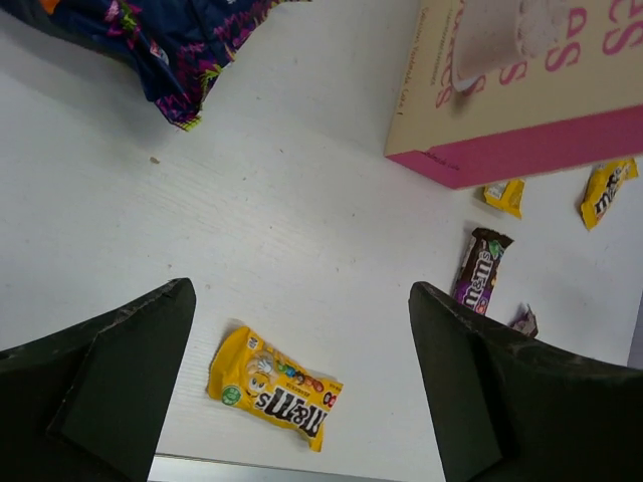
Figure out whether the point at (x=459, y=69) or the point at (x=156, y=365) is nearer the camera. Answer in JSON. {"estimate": "point at (x=156, y=365)"}
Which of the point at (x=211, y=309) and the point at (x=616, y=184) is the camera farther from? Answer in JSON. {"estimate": "point at (x=616, y=184)"}
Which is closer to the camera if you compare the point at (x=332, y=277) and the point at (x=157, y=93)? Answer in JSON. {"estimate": "point at (x=157, y=93)"}
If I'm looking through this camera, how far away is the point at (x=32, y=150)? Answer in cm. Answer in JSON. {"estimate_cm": 25.5}
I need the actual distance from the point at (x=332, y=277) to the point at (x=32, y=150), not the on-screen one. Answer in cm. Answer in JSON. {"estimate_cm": 25.4}
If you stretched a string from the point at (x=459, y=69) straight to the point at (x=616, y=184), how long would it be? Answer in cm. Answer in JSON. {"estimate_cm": 43.1}
